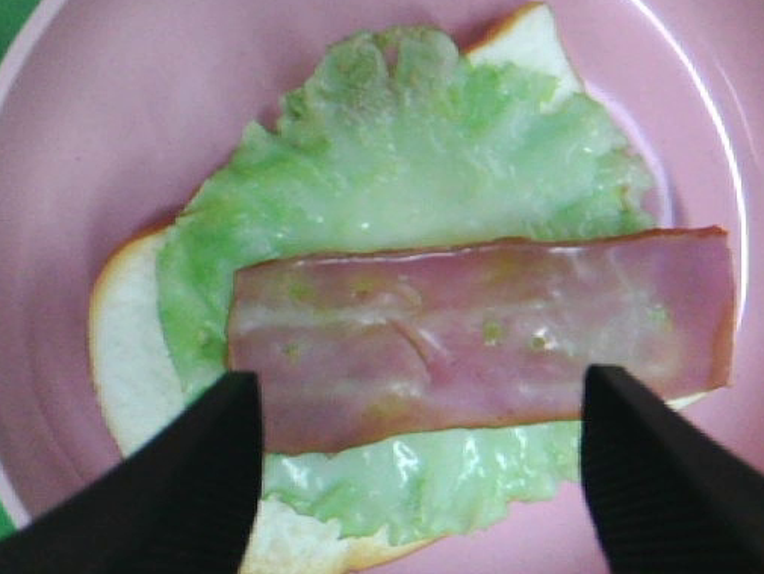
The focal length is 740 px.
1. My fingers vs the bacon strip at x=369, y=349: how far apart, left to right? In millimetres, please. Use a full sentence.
The TCP must translate sideways to align with the bacon strip, by 10 millimetres left.
